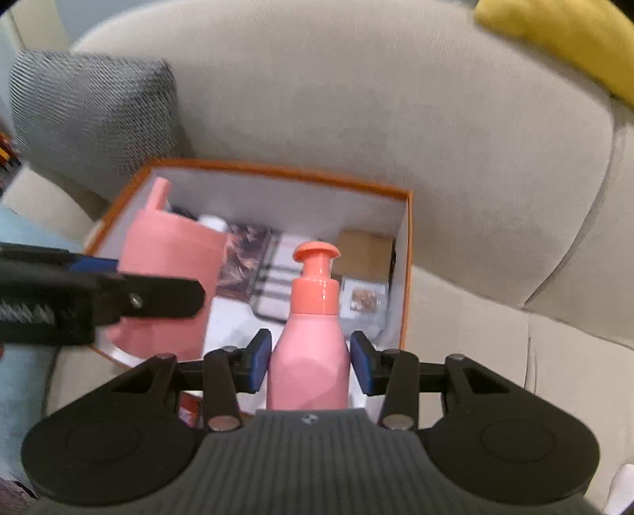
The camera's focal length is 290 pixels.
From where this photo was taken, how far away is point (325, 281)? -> 14.1 cm.
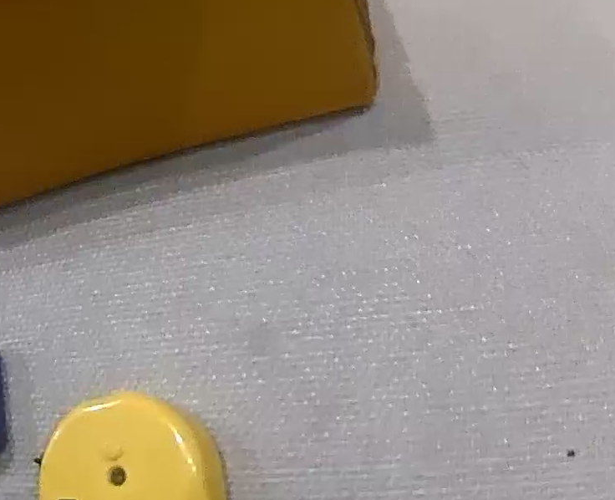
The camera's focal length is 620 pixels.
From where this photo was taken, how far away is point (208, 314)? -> 18.7 cm.
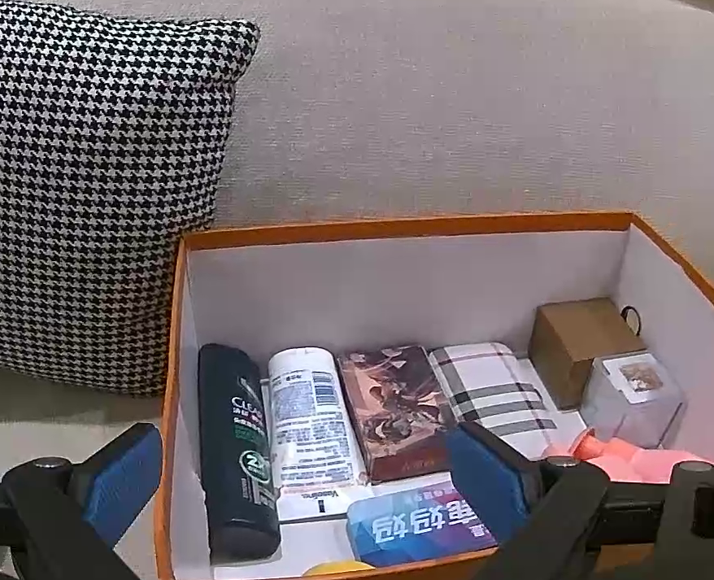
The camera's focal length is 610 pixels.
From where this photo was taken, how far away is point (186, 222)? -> 33.5 cm.
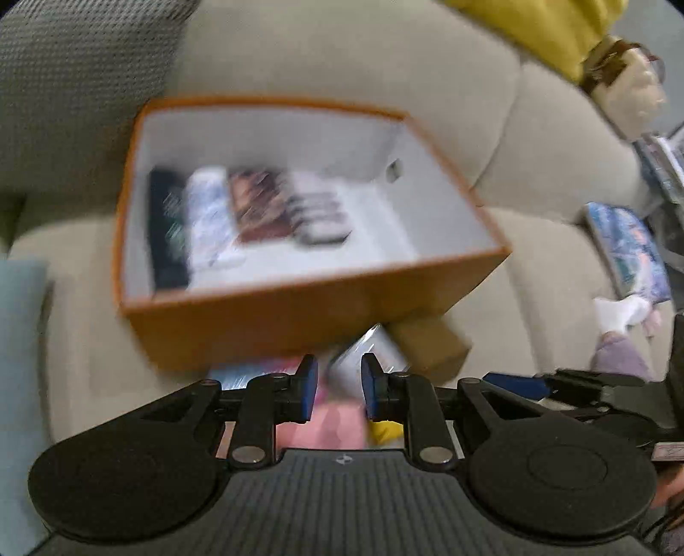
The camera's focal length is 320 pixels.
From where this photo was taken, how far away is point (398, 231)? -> 37.4 cm.
